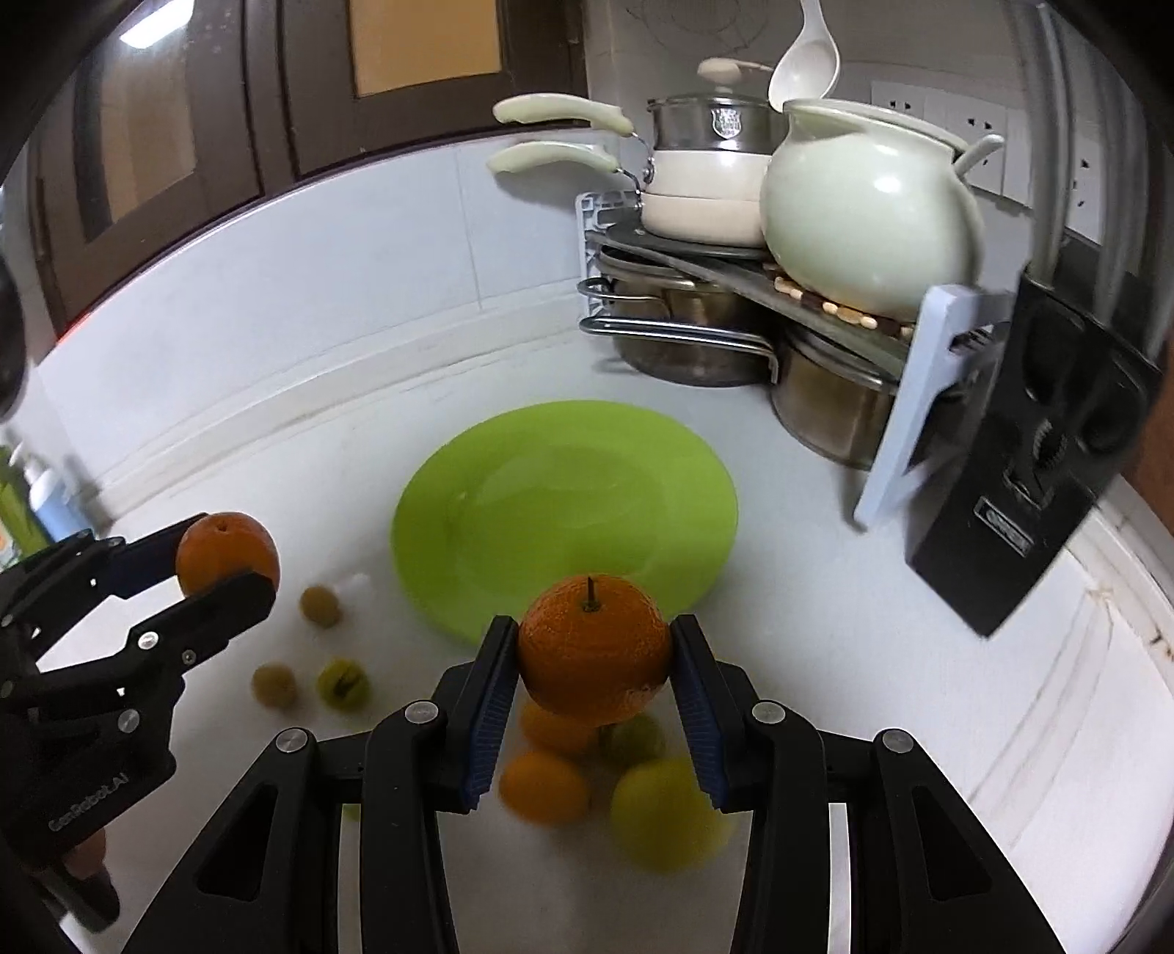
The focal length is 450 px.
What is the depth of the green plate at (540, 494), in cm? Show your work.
True size ≈ 21.9 cm
Edges: (392, 538), (735, 494)
Size in pixels = sqrt((735 - 392)^2 + (538 - 494)^2) = 346 px
Distance from the camera = focal length * true size / size in pixels = 450 * 21.9 / 346 = 28.5 cm
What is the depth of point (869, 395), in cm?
26.8
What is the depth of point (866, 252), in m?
0.182
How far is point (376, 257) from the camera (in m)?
0.381
